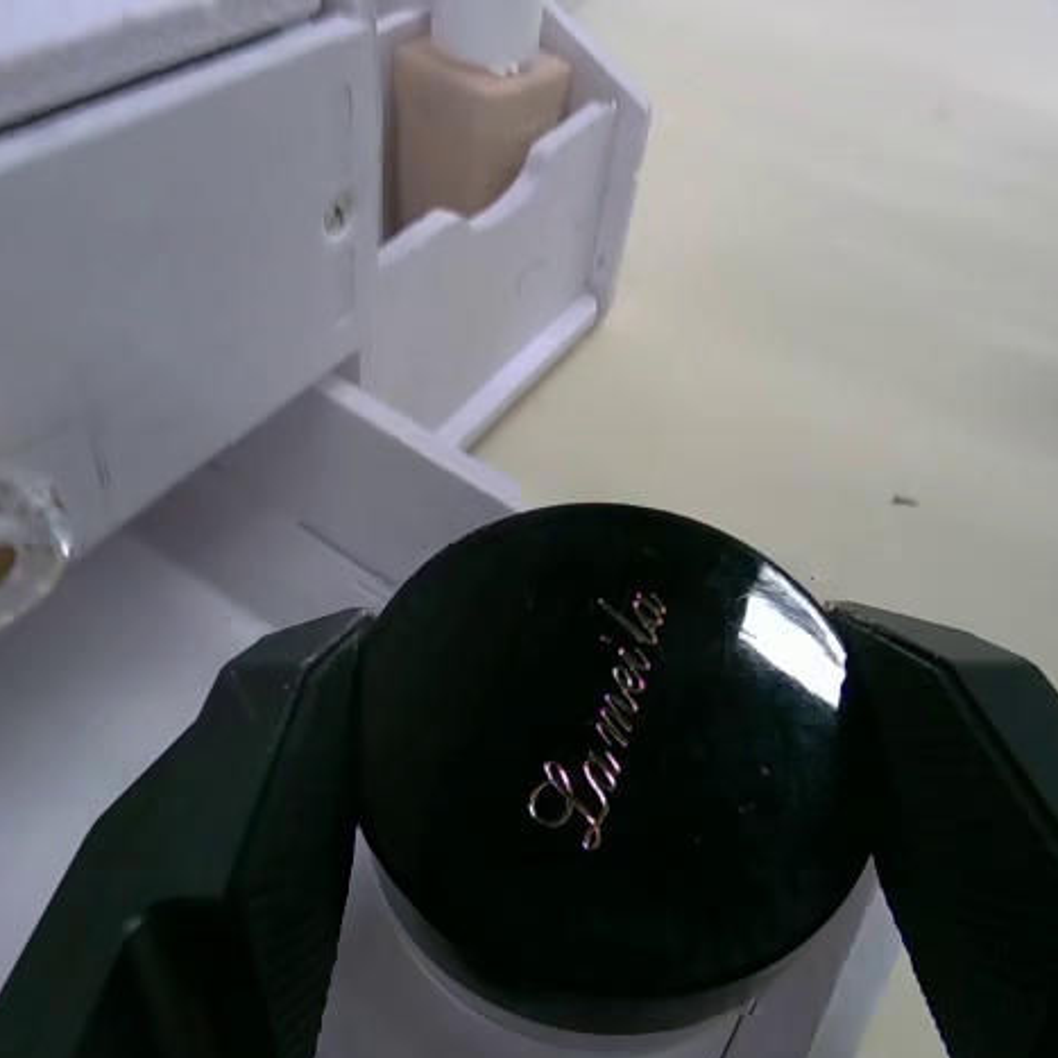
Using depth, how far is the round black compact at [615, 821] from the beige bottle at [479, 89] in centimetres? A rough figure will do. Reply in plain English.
My estimate is 18 cm.
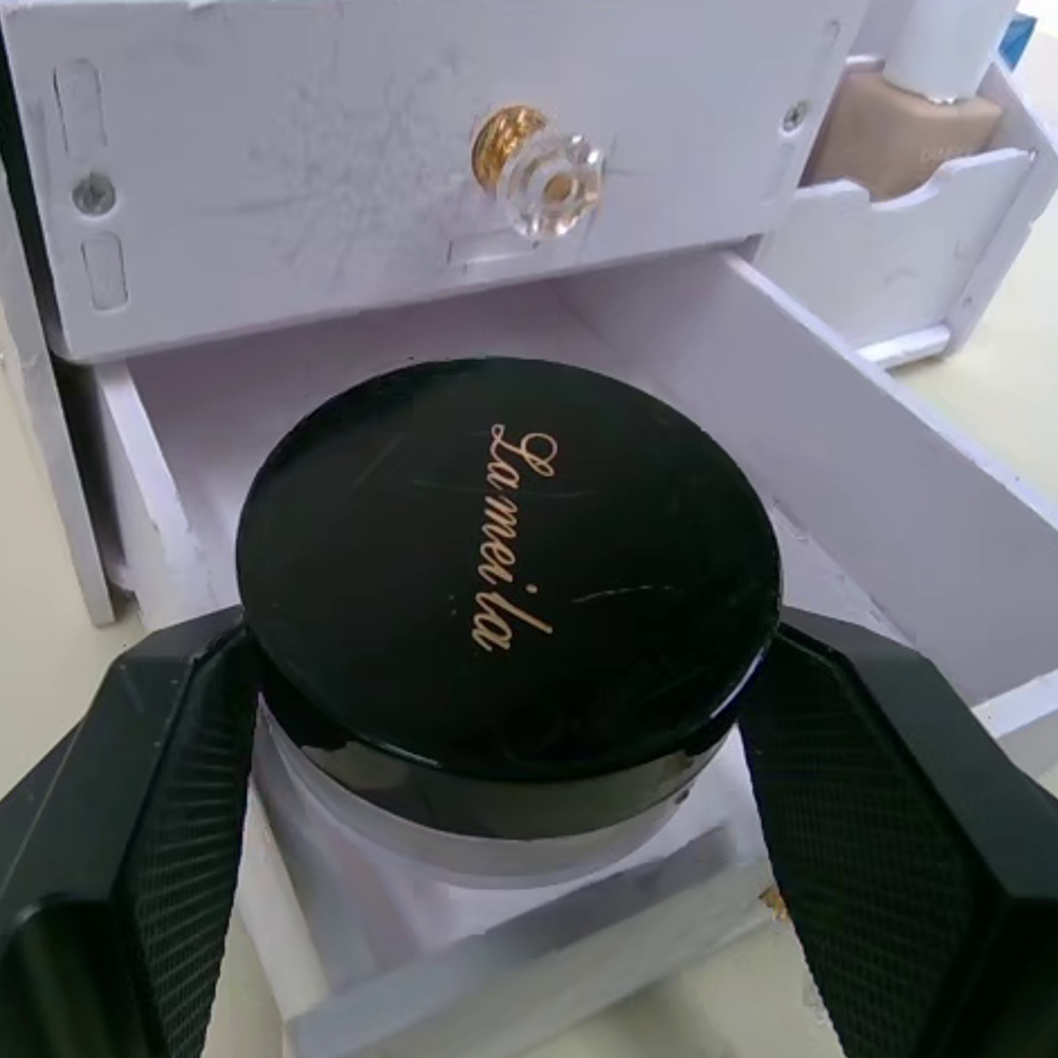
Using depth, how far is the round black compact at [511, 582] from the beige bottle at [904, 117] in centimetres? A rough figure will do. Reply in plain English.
My estimate is 23 cm.
